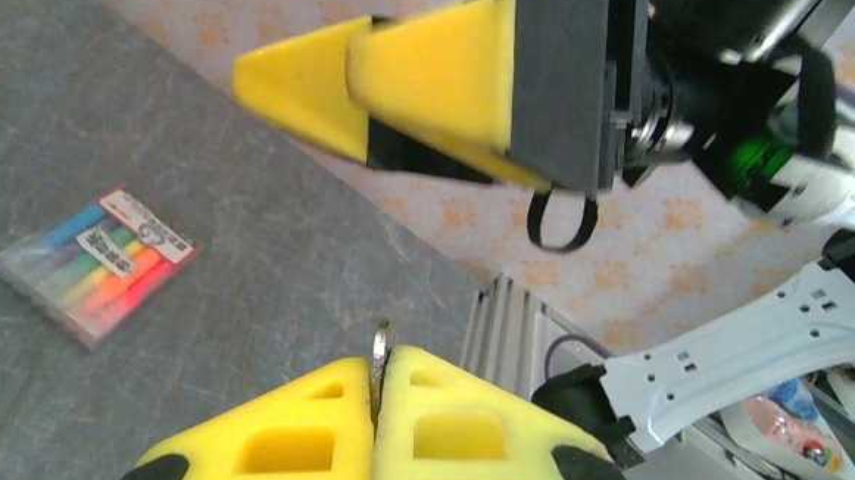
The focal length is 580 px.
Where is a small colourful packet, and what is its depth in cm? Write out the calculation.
Location: (94, 268)
Edges: (64, 221), (139, 306)
Apparent span = √((139 - 64)² + (306 - 221)²) = 113 px
Physical span ≈ 9.1 cm
Distance from the camera = focal length · physical span / apparent span = 580 · 9.1 / 113 = 46.7 cm
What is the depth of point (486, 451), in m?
0.072
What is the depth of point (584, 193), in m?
0.140
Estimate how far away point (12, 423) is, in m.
0.358
